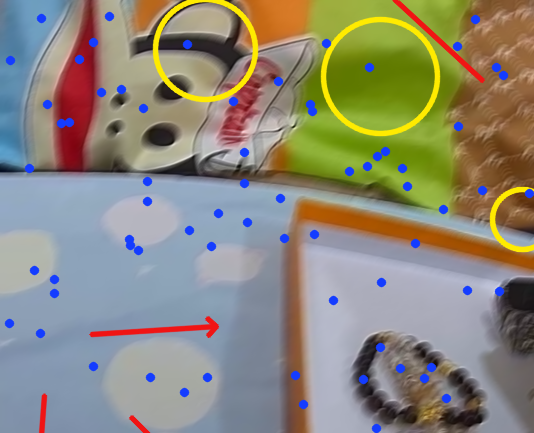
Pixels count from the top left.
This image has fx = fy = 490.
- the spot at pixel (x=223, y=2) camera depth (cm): 34.5
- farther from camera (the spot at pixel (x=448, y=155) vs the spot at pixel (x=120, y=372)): spot at pixel (x=448, y=155)
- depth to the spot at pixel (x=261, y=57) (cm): 36.3
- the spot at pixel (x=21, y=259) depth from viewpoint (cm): 24.3
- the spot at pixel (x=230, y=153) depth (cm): 36.0
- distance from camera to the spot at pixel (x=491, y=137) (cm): 39.7
